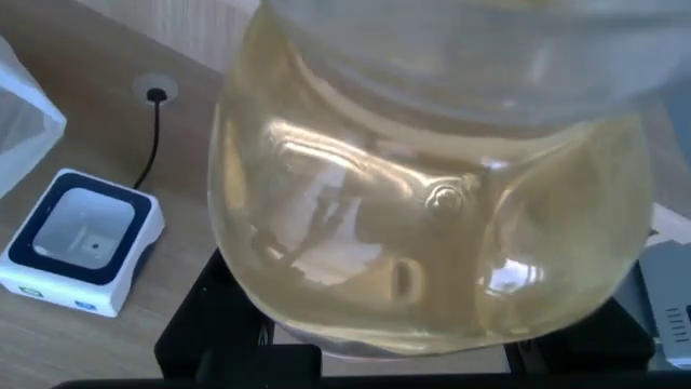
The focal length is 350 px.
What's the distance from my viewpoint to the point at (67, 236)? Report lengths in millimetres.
Around 325 millimetres.

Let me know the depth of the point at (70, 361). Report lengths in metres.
Around 0.327 metres.

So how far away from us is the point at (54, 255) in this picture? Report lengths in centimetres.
Around 31.5 centimetres.

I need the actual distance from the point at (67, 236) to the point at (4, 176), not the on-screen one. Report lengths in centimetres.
Around 8.1 centimetres.

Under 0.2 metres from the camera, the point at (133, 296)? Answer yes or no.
No.

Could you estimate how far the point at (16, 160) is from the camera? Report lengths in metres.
Around 0.336 metres.

